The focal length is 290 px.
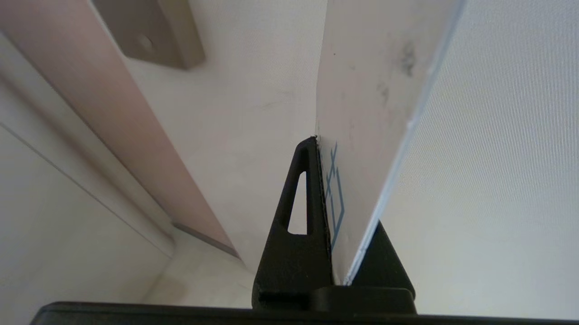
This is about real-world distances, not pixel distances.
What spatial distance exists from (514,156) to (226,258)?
0.924 m

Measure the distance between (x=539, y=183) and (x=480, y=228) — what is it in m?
0.084

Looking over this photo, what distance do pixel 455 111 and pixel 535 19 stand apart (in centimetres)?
6.4

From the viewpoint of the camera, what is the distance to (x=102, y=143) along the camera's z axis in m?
0.714

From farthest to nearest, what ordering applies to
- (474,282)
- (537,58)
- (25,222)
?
(25,222)
(474,282)
(537,58)

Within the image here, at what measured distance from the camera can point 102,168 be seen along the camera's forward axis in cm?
70.1

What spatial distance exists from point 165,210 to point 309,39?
0.914 metres

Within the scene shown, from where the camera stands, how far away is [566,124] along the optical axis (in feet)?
0.552

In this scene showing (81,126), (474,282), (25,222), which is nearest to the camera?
(474,282)

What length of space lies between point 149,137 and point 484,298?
24.52 inches

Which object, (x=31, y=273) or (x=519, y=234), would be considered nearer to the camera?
(x=519, y=234)

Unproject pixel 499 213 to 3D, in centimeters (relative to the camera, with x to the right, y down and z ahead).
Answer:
(18.0, 4.4, 24.9)

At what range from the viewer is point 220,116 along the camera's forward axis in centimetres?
31.2

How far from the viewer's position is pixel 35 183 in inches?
20.98

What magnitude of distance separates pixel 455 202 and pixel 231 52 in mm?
236

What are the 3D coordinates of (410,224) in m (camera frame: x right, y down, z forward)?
(0.131, 0.068, 0.317)

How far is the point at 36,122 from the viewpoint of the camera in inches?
20.65

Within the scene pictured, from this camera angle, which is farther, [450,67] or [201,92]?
[201,92]

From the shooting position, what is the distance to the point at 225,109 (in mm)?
299

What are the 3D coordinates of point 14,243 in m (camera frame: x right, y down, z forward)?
(-0.503, 0.149, 0.525)

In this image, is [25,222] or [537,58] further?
[25,222]

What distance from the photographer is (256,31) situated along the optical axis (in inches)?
8.24

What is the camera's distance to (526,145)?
7.40 inches
